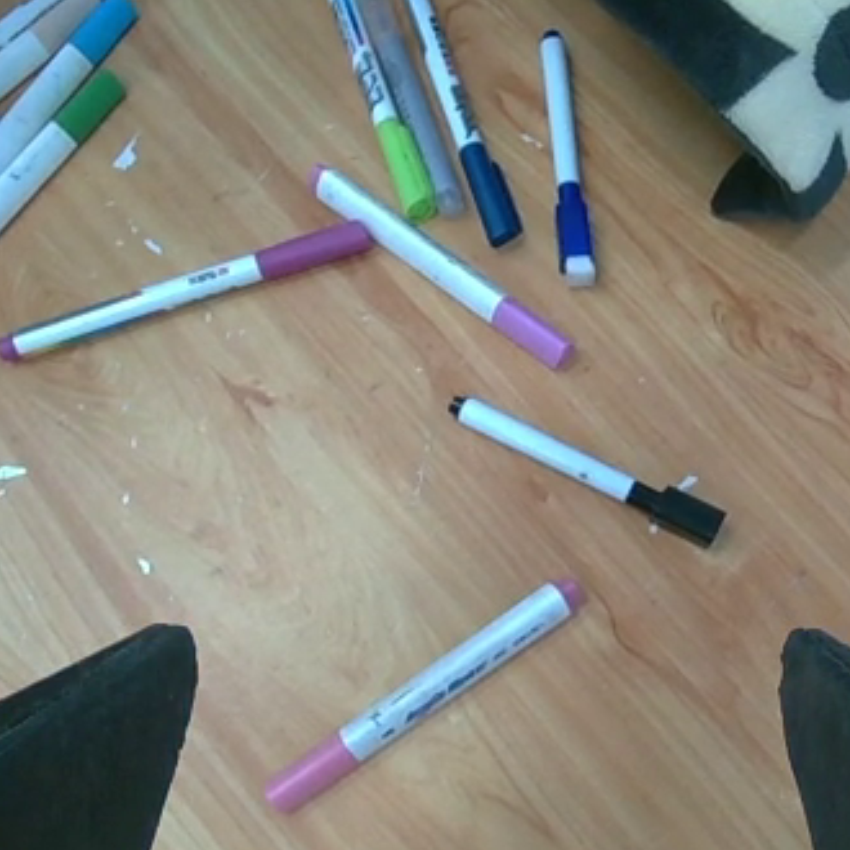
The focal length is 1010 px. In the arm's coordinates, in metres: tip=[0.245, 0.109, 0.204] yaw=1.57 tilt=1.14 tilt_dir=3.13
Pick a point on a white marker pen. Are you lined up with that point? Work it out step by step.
White marker pen: at (547, 609)
Going straight down, the gripper lands at: (491, 743)
Gap right in the picture ~ 0.018 m
Gap up in the picture ~ 0.044 m
Picture right, in the arm's axes = (cos(yaw), sin(yaw)) = (cos(1.57), sin(1.57)) = (0.001, 1.000)
Picture up, in the arm's axes = (-sin(yaw), cos(yaw)) = (-1.000, 0.001)
Move = gap right * picture right + gap up * picture up = 0.018 * (0.001, 1.000) + 0.044 * (-1.000, 0.001) = (-0.044, 0.018) m
New position = tip + move = (0.245, 0.109) + (-0.044, 0.018) = (0.201, 0.127) m
Length of the move = sqrt((-0.044)**2 + 0.018**2) = 0.048 m
Lined up (within 0.02 m)? 0.048 >= 0.02, so no
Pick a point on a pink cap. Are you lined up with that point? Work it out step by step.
Pink cap: at (330, 763)
Going straight down, the gripper lands at: (491, 743)
Gap right in the picture ~ -0.052 m
Gap up in the picture ~ -0.007 m
Picture right, in the arm's axes = (cos(yaw), sin(yaw)) = (cos(1.57), sin(1.57)) = (0.001, 1.000)
Picture up, in the arm's axes = (-sin(yaw), cos(yaw)) = (-1.000, 0.001)
Move = gap right * picture right + gap up * picture up = -0.052 * (0.001, 1.000) + (-0.007) * (-1.000, 0.001) = (0.007, -0.052) m
New position = tip + move = (0.245, 0.109) + (0.007, -0.052) = (0.252, 0.057) m
Length of the move = sqrt(0.007**2 + (-0.052)**2) = 0.052 m
Lined up (within 0.02 m)? 0.052 >= 0.02, so no
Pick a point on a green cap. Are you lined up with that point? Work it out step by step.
Green cap: at (96, 101)
Going straight down, the gripper lands at: (491, 743)
Gap right in the picture ~ -0.158 m
Gap up in the picture ~ 0.246 m
Picture right, in the arm's axes = (cos(yaw), sin(yaw)) = (cos(1.57), sin(1.57)) = (0.001, 1.000)
Picture up, in the arm's axes = (-sin(yaw), cos(yaw)) = (-1.000, 0.001)
Move = gap right * picture right + gap up * picture up = -0.158 * (0.001, 1.000) + 0.246 * (-1.000, 0.001) = (-0.246, -0.158) m
New position = tip + move = (0.245, 0.109) + (-0.246, -0.158) = (-0.001, -0.049) m
Length of the move = sqrt((-0.246)**2 + (-0.158)**2) = 0.292 m
Lined up (within 0.02 m)? 0.292 >= 0.02, so no
